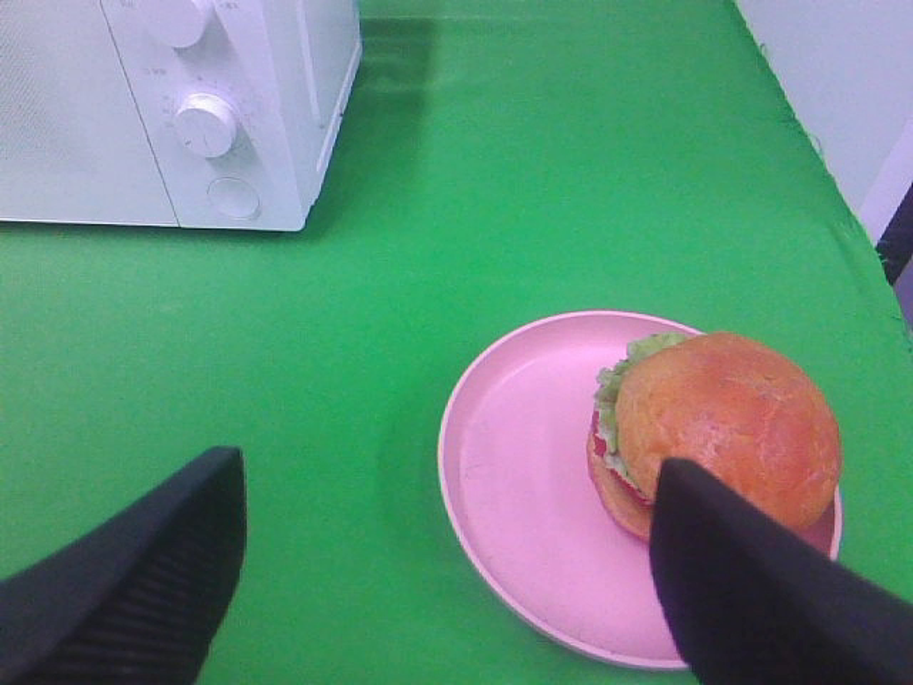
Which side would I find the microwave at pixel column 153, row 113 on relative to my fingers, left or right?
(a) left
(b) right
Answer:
a
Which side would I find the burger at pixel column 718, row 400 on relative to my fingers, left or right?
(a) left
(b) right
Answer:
b
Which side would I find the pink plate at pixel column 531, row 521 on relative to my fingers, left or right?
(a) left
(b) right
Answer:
b
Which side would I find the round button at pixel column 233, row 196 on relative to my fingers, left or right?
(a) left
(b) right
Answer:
a
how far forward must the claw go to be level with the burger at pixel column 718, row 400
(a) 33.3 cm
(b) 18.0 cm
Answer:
b
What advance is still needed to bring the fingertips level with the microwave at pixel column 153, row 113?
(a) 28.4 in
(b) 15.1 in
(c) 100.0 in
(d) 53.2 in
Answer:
b
